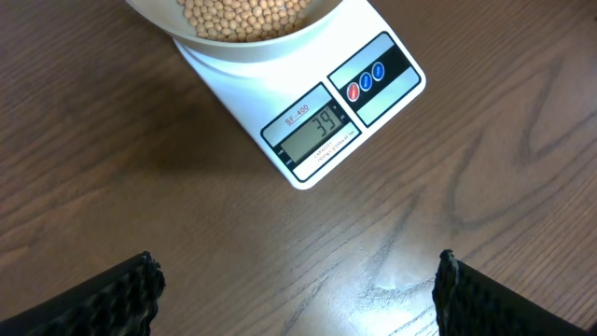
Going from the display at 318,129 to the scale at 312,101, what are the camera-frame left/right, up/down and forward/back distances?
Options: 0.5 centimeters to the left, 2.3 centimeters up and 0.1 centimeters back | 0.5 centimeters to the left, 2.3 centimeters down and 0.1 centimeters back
0.5 centimeters to the left, 2.3 centimeters up and 0.1 centimeters back
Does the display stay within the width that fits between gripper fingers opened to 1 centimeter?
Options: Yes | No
No
